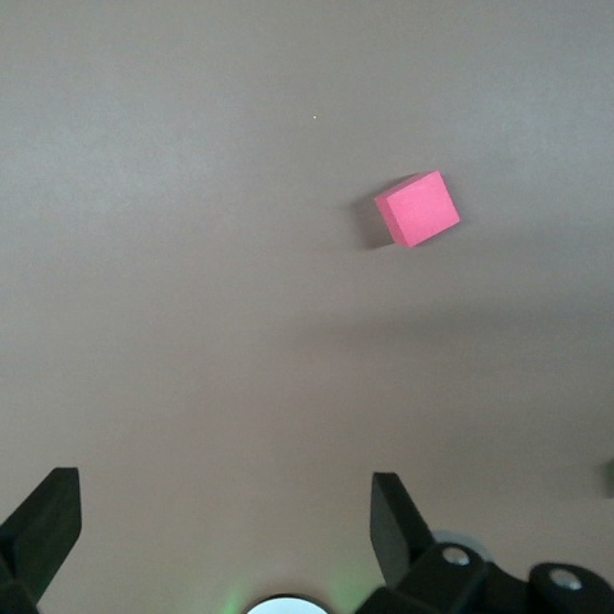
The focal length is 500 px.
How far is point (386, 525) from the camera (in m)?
0.132
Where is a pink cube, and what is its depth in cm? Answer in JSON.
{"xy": [416, 207], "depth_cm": 51.2}
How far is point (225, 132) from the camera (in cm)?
55.7
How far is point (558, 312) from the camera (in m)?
0.594
